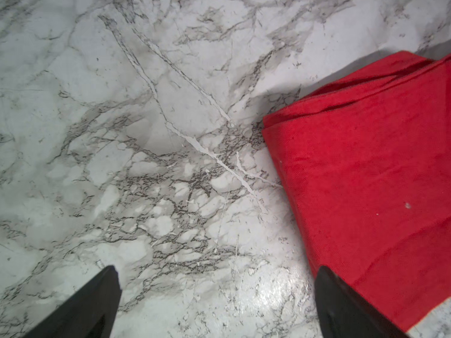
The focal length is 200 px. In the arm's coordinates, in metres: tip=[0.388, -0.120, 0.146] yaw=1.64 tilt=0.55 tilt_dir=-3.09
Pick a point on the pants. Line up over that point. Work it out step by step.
Pants: pixel (386, 181)
Going straight down, the gripper lands at: (211, 219)
Error right in the picture ~ 0.194 m
Error up in the picture ~ 0.040 m
Picture right, in the arm's axes = (cos(yaw), sin(yaw)) = (cos(1.64), sin(1.64)) = (-0.069, 0.998)
Picture up, in the arm's axes = (-sin(yaw), cos(yaw)) = (-0.998, -0.069)
Move = error right * picture right + error up * picture up = 0.194 * (-0.069, 0.998) + 0.040 * (-0.998, -0.069) = (-0.053, 0.191) m
New position = tip + move = (0.388, -0.120) + (-0.053, 0.191) = (0.335, 0.071) m
Length of the move = sqrt((-0.053)**2 + 0.191**2) = 0.198 m
Lined up before the move (within 0.02 m)? 0.198 >= 0.02, so no
